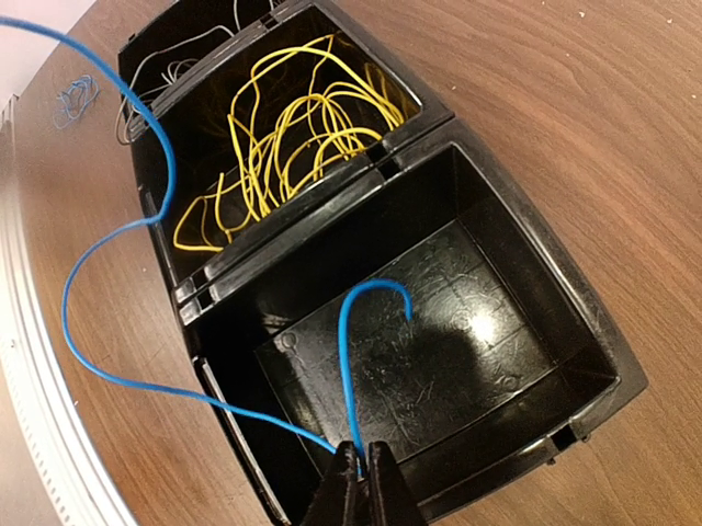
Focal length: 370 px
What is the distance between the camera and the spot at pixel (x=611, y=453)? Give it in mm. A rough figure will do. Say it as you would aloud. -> One hundred forty-nine millimetres
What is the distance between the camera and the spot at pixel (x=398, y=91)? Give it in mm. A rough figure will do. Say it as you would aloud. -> One hundred forty-eight millimetres
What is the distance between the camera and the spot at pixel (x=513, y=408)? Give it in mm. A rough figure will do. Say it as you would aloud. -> One hundred sixty-nine millimetres
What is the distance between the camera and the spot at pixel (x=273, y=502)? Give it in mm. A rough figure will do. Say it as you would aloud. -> One hundred fifty-three millimetres
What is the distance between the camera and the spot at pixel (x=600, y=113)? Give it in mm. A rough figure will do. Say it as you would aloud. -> One hundred ninety-one millimetres
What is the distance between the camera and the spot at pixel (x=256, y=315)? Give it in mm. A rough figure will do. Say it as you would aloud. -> One hundred seventy-one millimetres
